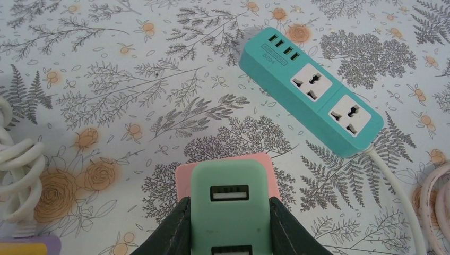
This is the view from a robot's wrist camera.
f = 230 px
If someone denied that the mint green plastic plug block at pixel <230, 222> is farther from the camera than the teal power strip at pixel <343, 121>, would they be right or wrong?
right
If things can only be pushed rightward in the camera's view, which of the teal power strip or the mint green plastic plug block at pixel <230, 222> should be pushed to widen the gap between them?
the teal power strip
If this picture were rotated 90 degrees counterclockwise, which of the teal power strip or the mint green plastic plug block at pixel <230, 222> would be further left?
the teal power strip
Sweeping the mint green plastic plug block at pixel <230, 222> closer to the teal power strip: fingers go on which side of the mint green plastic plug block at pixel <230, 222>, left or right, in the camera view?
left
